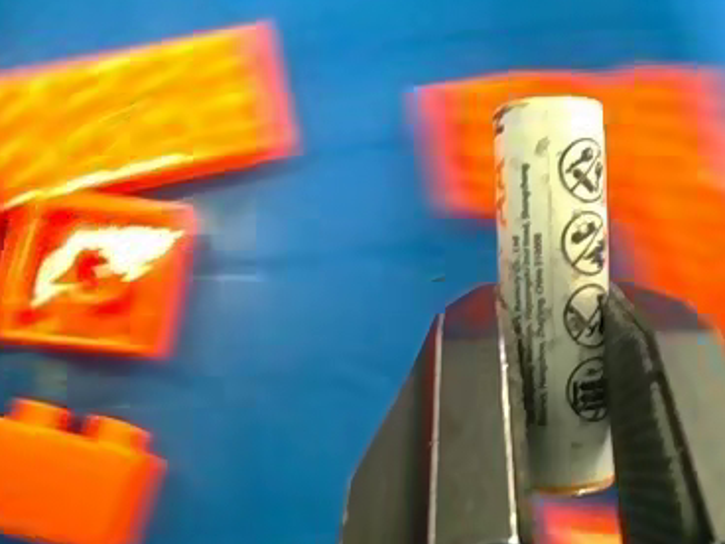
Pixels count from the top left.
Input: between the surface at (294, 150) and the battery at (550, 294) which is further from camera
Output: The surface at (294, 150)
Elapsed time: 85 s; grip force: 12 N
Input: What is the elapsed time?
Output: 85 s
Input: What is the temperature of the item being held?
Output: The temperature cannot be determined from the photo.
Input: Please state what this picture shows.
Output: The picture shows a white cylindrical battery held between the dark jaws of a gripper, above a blue surface with orange plastic blocks on it.
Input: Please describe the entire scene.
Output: A gripper with dark jaws holds a white battery upright in the right part of the view, with printed text and circular warning symbols visible on its side. Behind it, several orange plastic blocks, somewhat blurred, lie on a blue surface at the left and right.
